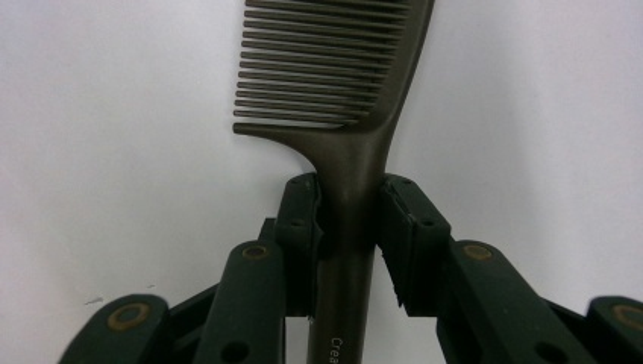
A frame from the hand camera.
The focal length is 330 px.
Range to the surface at (549, 88), in cm?
10.7 cm.
From this vantage point, how far off is the surface at (128, 216), in cm?
10.1 cm.
Which has the larger depth value, the surface at (134, 246) or the surface at (458, 317)?
The surface at (134, 246).
Tell me the distance from the viewpoint to the surface at (290, 111). I need it in cm.
8.4 cm.
Which one is closer to the lens, the surface at (637, 146) or the surface at (369, 137), in this image?
The surface at (369, 137).
